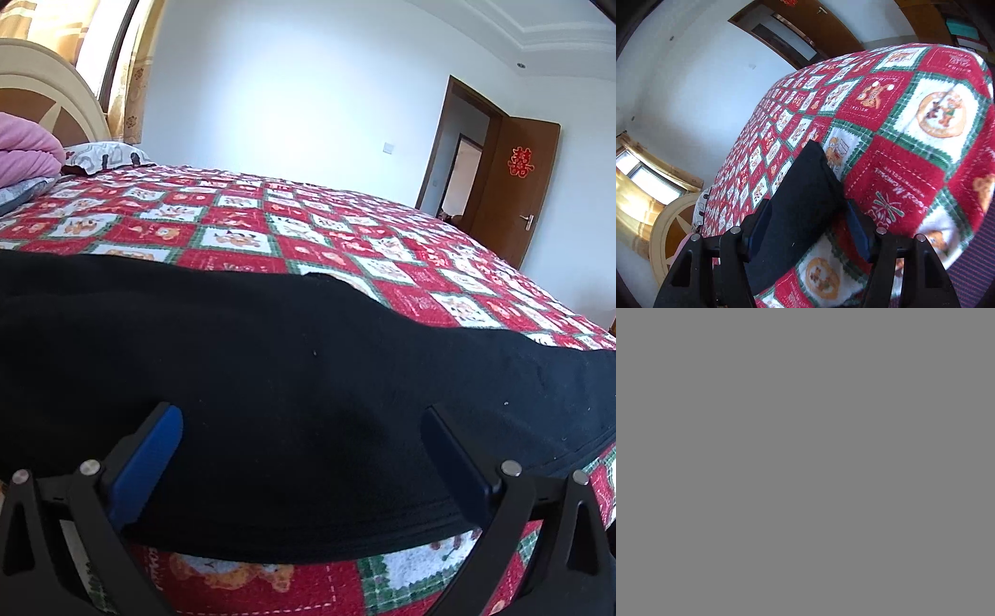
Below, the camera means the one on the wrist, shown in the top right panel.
[request] Between the spot at 883,87 and the spot at 707,156, what's the distance? (in mm) Answer in JSON.
[reply] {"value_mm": 2716}
[request] For this image, determine the depth of the spot at 707,156. (in mm) Answer in JSON.
[reply] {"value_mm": 2142}
[request] what is the distance from camera to the spot at 779,51 minus the distance to the spot at 883,87
(in mm) Answer in JSON.
[reply] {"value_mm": 1745}
